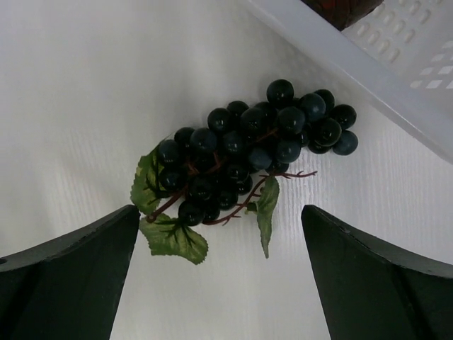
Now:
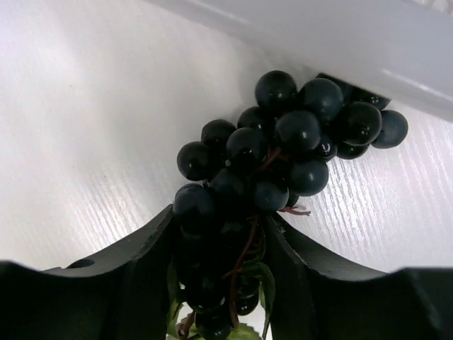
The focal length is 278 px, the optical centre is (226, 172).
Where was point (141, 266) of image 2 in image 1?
on the gripper
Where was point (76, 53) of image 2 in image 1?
[140, 10]
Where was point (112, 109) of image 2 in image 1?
[156, 58]
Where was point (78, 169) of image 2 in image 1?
[118, 96]
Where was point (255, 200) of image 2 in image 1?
moved
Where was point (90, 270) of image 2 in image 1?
on the gripper
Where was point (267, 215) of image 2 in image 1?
on the gripper
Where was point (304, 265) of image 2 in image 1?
on the gripper
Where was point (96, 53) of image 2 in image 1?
[155, 14]
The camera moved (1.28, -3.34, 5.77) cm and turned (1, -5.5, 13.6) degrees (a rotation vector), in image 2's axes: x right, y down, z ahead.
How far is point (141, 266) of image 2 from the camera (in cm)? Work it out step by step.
Same point in image 1: it moves with the camera, so can't triangulate
Estimated depth: about 7.3 cm
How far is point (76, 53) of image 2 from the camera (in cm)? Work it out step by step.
Same point in image 1: (140, 10)
Lens distortion: small
Without the rotation = (140, 10) rotated by (-1, 5.5, -13.6) degrees = (136, 42)
Disparity in x = 136 - 76 = 60 px
Pixels from centre = 136 - 226 = -90 px
Depth = (focal length * move right - pixels from centre * move ahead) / disparity = (278 * 1.28 - (-90) * 5.77) / 60 = (355.84 - (-519.3)) / 60 = 875.14 / 60 = 14.6 cm
